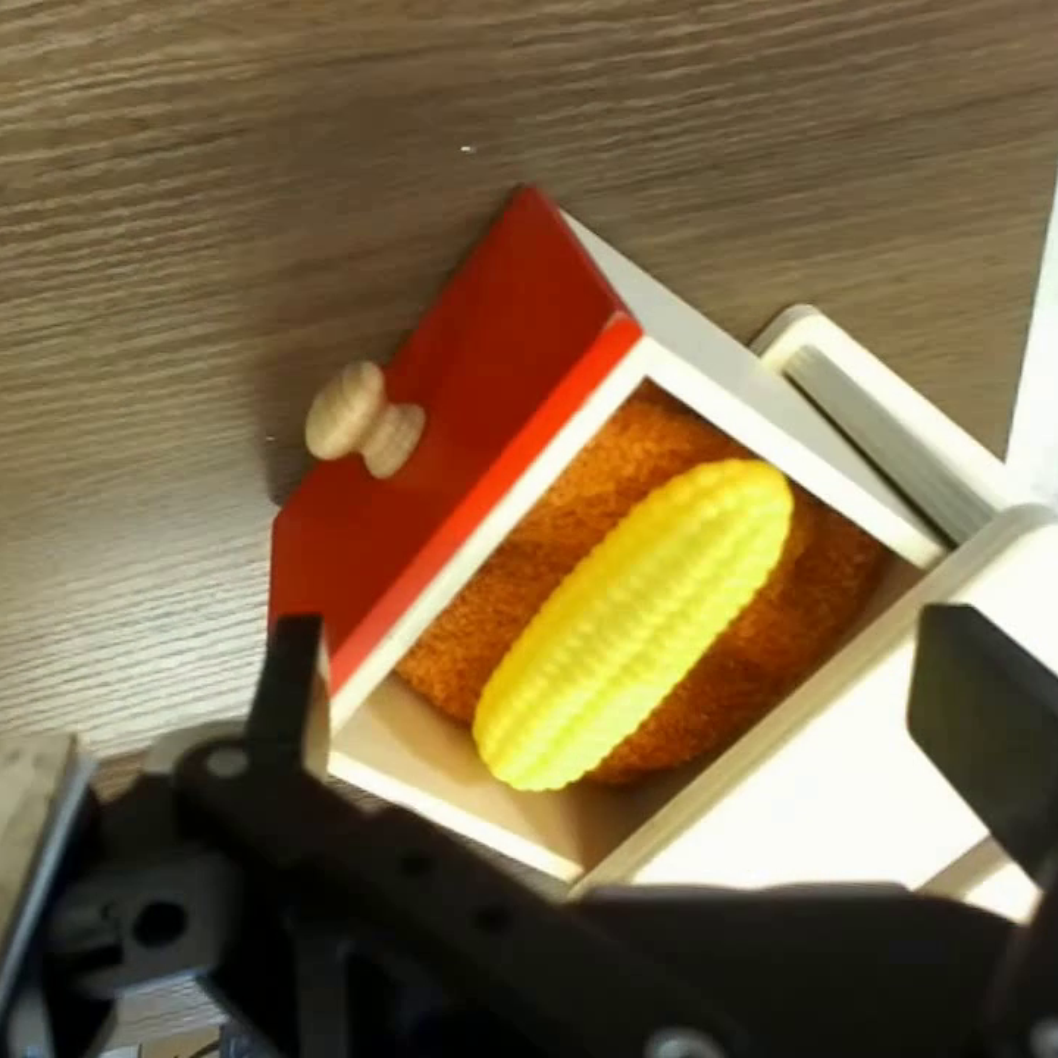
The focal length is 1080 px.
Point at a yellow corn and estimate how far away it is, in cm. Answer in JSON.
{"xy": [628, 622], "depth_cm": 22.8}
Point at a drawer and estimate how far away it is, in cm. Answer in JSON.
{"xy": [817, 803], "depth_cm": 23.4}
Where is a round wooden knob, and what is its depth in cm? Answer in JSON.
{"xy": [354, 423], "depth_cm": 24.5}
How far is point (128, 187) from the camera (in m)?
0.25
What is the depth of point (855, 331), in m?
0.30
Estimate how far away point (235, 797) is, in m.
0.11
